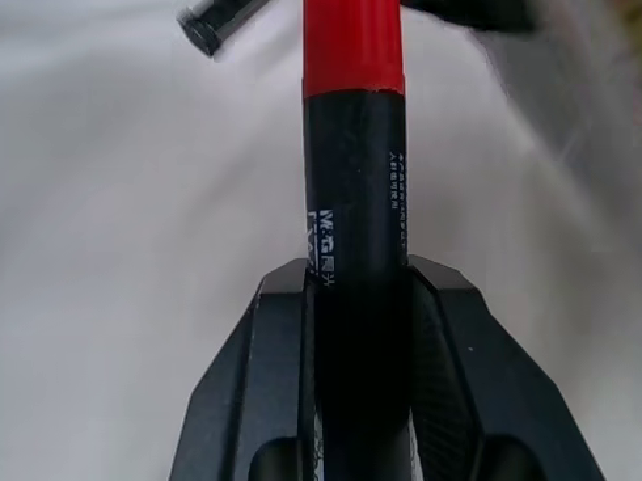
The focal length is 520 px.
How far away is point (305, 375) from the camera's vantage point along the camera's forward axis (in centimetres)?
6.4

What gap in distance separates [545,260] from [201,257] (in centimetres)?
11.5

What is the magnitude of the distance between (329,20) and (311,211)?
32 mm

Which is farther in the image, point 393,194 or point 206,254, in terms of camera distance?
point 206,254

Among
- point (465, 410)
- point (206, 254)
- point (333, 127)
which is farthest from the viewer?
point (206, 254)

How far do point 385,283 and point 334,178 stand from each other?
0.062 feet

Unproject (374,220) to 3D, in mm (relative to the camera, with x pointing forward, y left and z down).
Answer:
(83, -9, -3)

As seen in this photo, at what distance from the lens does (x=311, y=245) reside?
8.9cm

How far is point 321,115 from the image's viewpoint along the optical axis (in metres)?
0.085

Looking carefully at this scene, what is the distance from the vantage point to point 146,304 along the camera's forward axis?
6.70 inches

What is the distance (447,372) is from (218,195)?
143 mm

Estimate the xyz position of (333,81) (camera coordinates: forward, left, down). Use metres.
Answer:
(0.084, -0.002, -0.026)

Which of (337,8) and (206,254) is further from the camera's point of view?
(206,254)

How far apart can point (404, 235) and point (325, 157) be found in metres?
0.019

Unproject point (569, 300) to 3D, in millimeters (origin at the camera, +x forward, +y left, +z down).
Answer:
(159, -78, 19)

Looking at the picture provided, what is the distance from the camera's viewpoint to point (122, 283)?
17.5 centimetres

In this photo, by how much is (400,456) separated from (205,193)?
0.134 metres

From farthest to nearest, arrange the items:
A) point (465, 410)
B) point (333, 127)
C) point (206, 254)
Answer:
point (206, 254)
point (333, 127)
point (465, 410)

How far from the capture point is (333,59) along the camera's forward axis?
0.277 feet

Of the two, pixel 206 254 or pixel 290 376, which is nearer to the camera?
pixel 290 376

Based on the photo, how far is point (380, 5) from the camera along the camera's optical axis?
8.5cm

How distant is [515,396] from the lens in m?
0.061

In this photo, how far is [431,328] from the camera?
0.074 m
